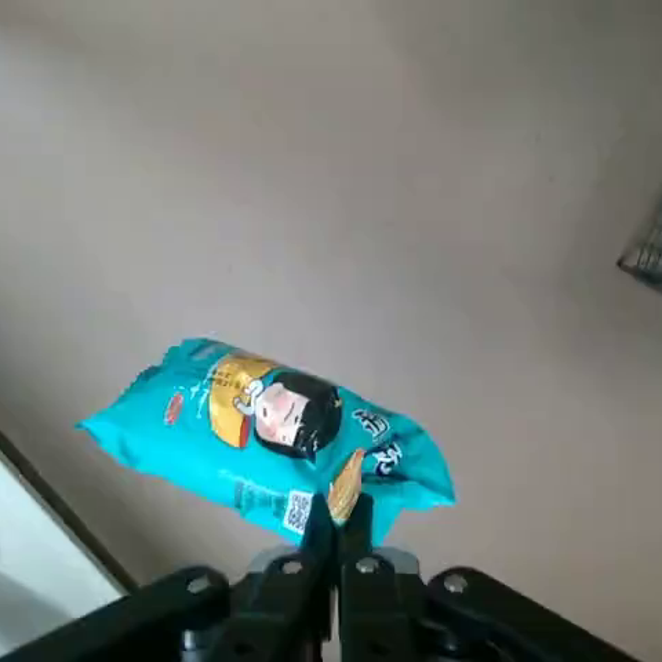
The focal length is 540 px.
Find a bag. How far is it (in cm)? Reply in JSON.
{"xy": [251, 433], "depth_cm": 14.9}
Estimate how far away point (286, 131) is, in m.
0.369
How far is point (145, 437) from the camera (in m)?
0.156
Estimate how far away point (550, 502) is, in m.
0.456
